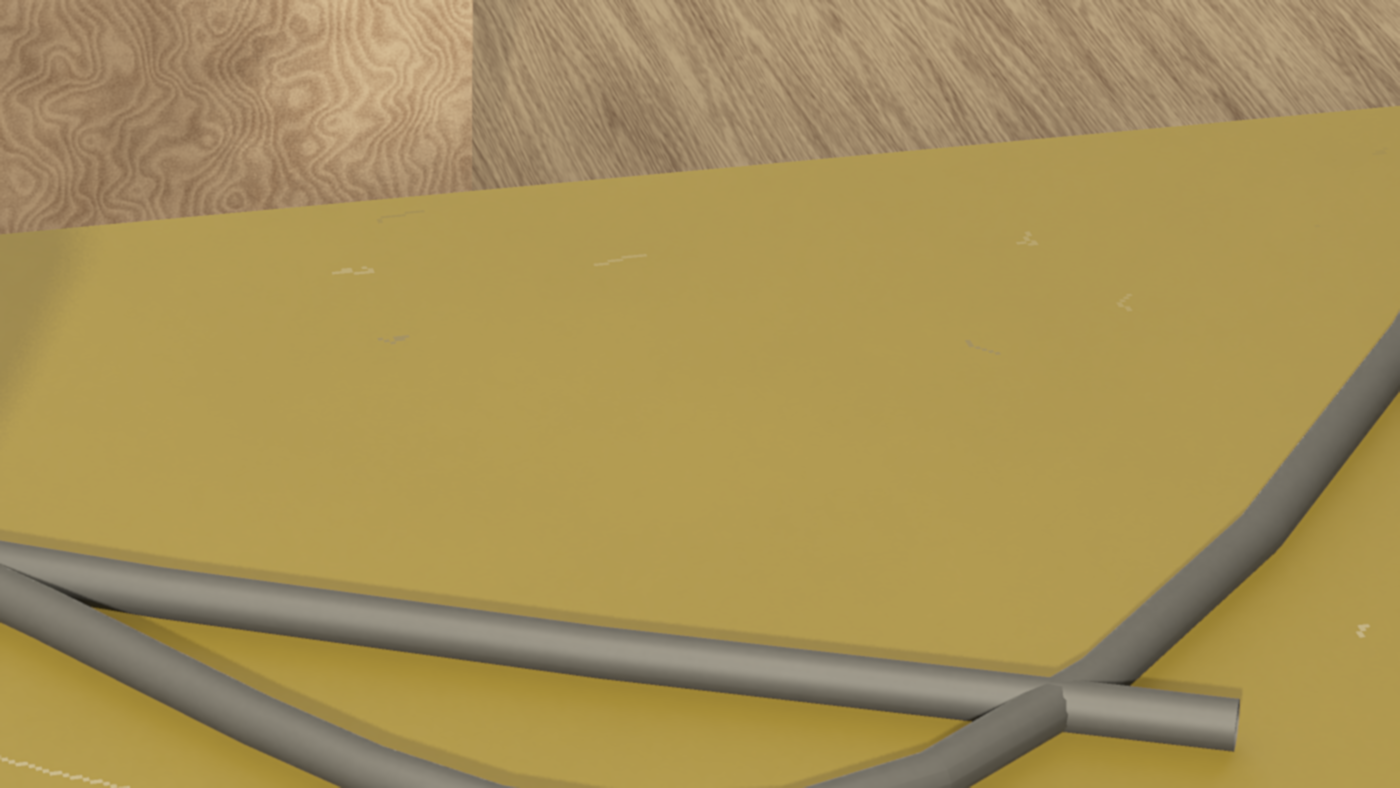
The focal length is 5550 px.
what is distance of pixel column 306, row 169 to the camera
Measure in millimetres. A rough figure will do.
Around 2698mm
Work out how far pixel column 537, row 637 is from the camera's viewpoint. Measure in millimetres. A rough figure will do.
Around 668mm
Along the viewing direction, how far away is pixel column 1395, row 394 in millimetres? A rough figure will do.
Around 734mm
